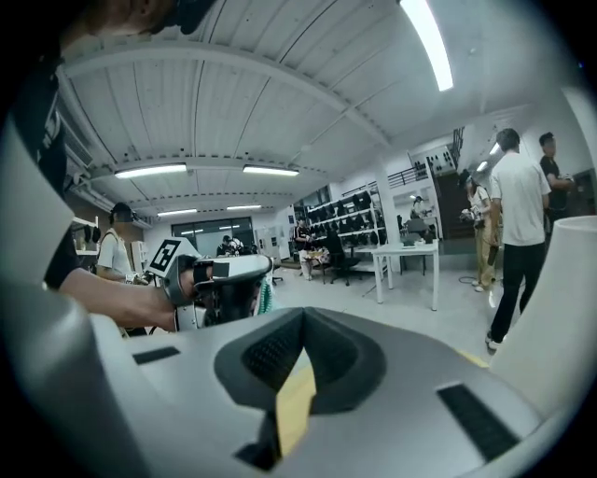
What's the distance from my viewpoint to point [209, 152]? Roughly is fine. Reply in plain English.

In this image, the depth of point [209, 152] is roughly 7 ft.

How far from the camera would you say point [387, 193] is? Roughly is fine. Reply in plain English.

The camera depth at point [387, 193] is 9 ft.

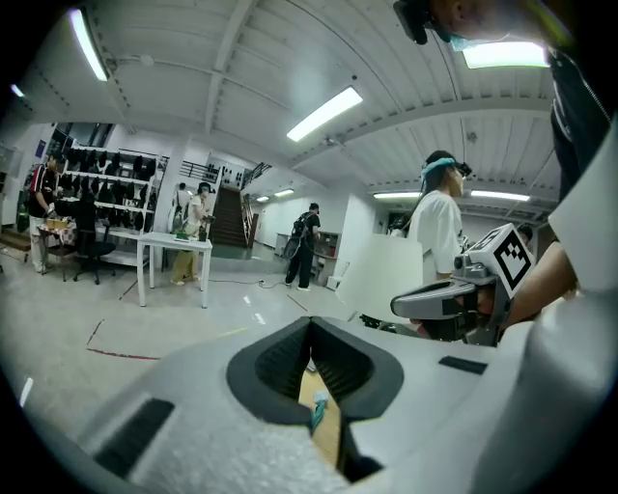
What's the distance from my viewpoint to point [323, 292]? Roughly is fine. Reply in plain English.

In this image, the depth of point [323, 292] is roughly 10 ft.

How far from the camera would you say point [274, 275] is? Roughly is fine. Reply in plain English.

The camera depth at point [274, 275] is 12 ft.

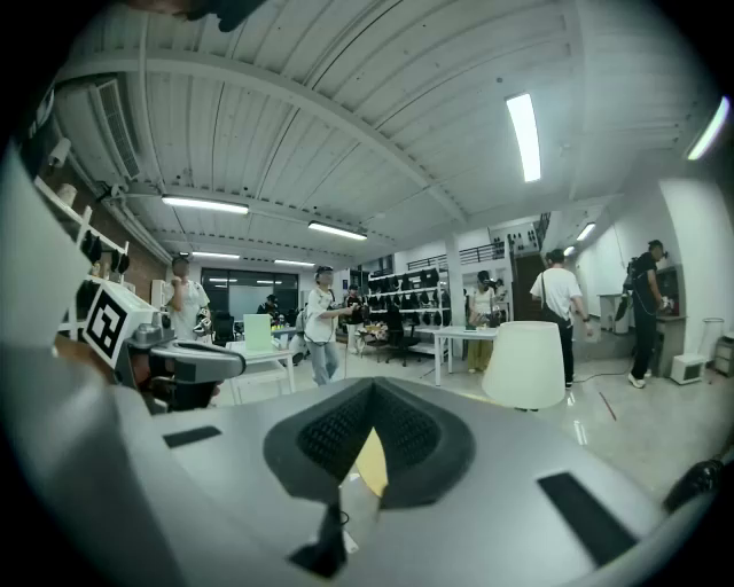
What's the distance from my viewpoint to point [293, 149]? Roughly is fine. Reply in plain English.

In this image, the depth of point [293, 149] is roughly 5 ft.

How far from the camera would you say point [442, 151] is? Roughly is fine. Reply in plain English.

The camera depth at point [442, 151] is 6 ft.

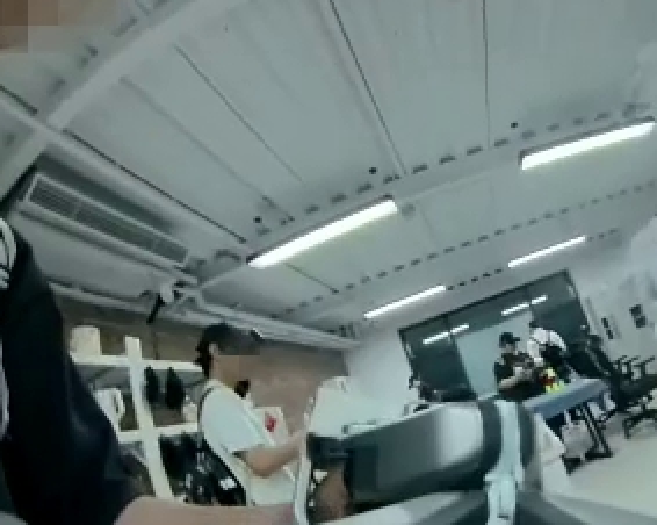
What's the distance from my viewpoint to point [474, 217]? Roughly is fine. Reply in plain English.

In this image, the depth of point [474, 217] is roughly 13 ft.

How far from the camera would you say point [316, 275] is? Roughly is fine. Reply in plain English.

The camera depth at point [316, 275] is 15 ft.

